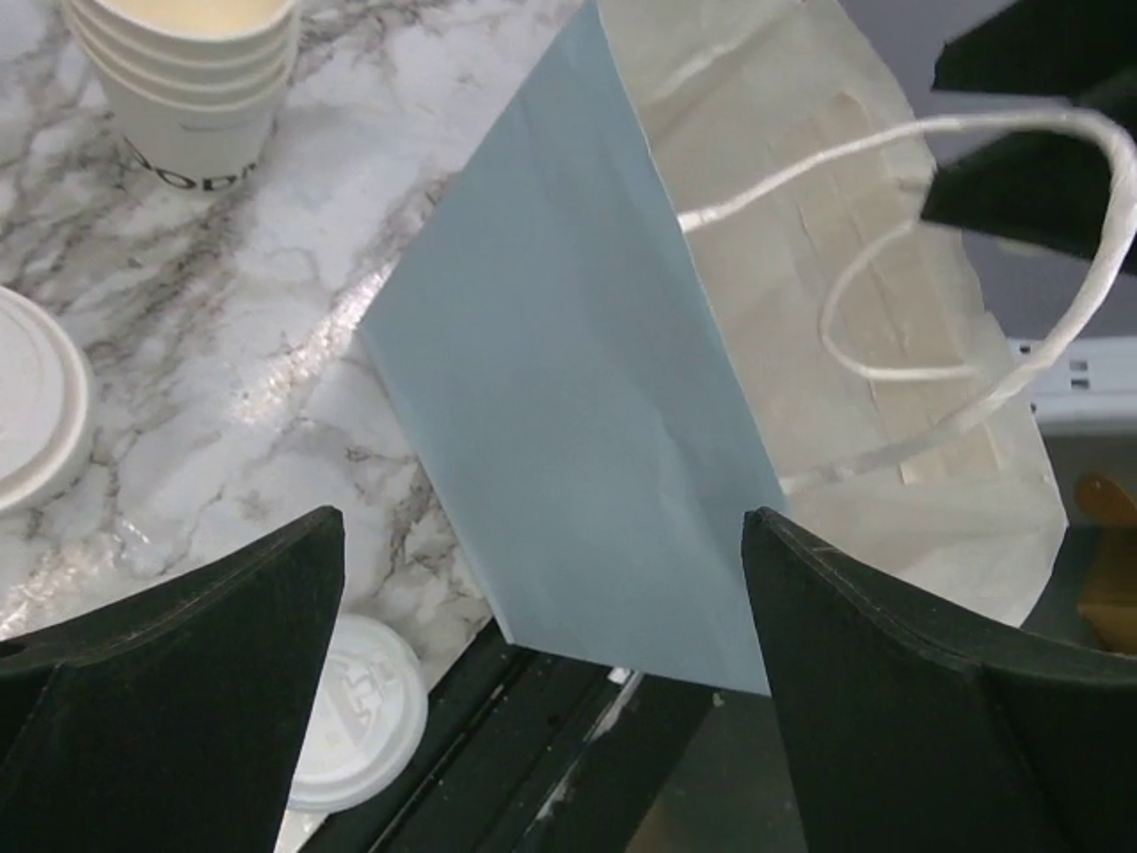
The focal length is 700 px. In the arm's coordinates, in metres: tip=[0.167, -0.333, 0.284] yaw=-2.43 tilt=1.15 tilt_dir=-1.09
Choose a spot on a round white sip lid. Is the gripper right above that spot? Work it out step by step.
Round white sip lid: at (45, 372)
Where the gripper would land: (340, 566)
Error right in the picture: about -0.121 m
Error up in the picture: about 0.060 m
Picture right, in the arm's axes = (cos(yaw), sin(yaw)) = (cos(-2.43), sin(-2.43)) = (-0.757, -0.653)
Picture up, in the arm's axes = (-sin(yaw), cos(yaw)) = (0.653, -0.757)
Move = error right * picture right + error up * picture up = -0.121 * (-0.757, -0.653) + 0.060 * (0.653, -0.757) = (0.131, 0.034) m
Goal = tip + move = (0.167, -0.333) + (0.131, 0.034) = (0.298, -0.299) m
Length of the move = sqrt(0.131^2 + 0.034^2) = 0.135 m
Lined up (within 0.02 m)? 0.135 >= 0.02, so no
